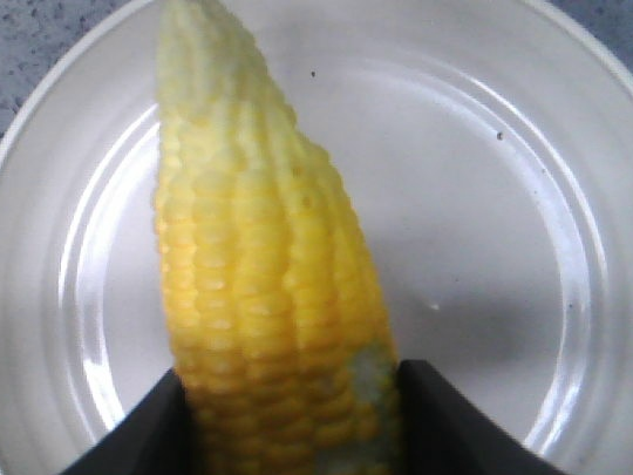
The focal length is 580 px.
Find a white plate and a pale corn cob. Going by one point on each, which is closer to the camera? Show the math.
White plate: at (511, 167), depth ≈ 15.5 cm
Pale corn cob: at (277, 317), depth ≈ 9.4 cm
Comparison: 9.4 < 15.5
Closer to the camera: pale corn cob
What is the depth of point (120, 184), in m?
0.161
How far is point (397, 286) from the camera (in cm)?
16.1
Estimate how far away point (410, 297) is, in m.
0.161
